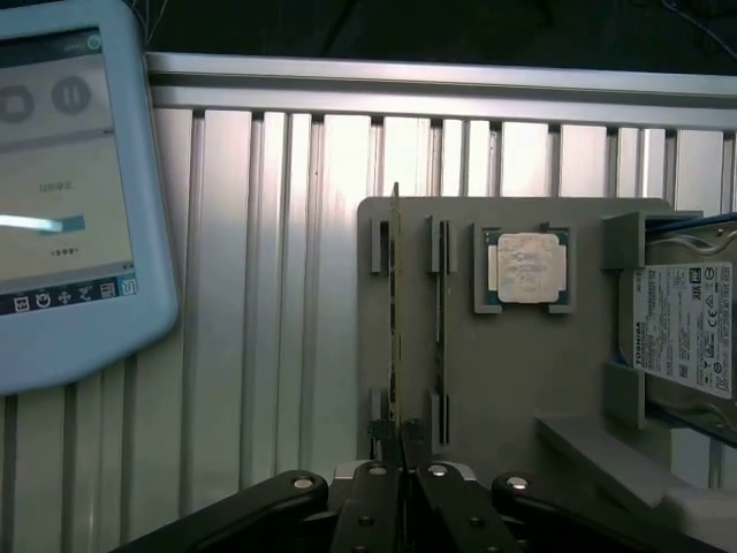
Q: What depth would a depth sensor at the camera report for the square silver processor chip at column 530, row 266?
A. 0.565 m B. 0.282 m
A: B. 0.282 m
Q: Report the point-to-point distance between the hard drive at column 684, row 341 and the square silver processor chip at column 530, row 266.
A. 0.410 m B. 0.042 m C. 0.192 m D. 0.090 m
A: D. 0.090 m
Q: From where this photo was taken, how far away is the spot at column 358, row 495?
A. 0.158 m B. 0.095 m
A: B. 0.095 m
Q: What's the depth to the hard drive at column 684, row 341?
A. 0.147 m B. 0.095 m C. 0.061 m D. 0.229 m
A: D. 0.229 m
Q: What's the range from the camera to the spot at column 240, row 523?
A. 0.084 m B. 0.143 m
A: A. 0.084 m
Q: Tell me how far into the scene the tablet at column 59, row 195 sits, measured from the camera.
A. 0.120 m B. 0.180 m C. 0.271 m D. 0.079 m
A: C. 0.271 m
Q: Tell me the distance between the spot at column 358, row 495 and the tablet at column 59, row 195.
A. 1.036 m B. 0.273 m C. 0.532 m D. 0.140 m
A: B. 0.273 m
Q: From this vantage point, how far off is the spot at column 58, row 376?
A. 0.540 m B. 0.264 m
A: B. 0.264 m
